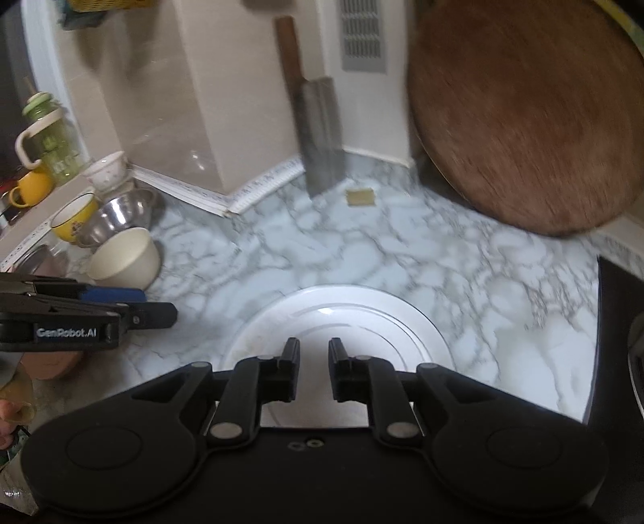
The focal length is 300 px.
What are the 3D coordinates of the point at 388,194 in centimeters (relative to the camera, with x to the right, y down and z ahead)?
(11.9, -13.5, 48.7)

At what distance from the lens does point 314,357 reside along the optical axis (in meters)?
0.279

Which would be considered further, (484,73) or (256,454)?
(484,73)

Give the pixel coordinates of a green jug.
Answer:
(50,137)

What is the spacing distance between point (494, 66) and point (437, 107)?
106 millimetres

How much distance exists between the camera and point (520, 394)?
0.750ft

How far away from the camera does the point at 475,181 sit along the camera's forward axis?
1.282 feet

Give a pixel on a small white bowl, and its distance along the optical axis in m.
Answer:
[107,171], 0.508 m

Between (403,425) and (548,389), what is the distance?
285 mm

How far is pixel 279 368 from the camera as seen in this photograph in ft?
0.336

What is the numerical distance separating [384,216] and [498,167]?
0.192m

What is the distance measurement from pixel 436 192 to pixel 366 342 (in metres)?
0.331

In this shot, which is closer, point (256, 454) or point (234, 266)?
point (256, 454)

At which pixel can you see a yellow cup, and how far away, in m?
(75, 218), 0.470 m

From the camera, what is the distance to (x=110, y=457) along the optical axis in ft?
0.128

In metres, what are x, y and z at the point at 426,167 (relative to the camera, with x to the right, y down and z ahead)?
(0.200, -0.196, 0.502)

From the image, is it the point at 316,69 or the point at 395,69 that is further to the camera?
the point at 316,69

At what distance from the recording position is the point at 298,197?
19.33 inches

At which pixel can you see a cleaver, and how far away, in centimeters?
[318,133], 44.7 centimeters

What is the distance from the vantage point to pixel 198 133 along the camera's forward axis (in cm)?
33.6

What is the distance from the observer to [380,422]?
0.060 meters
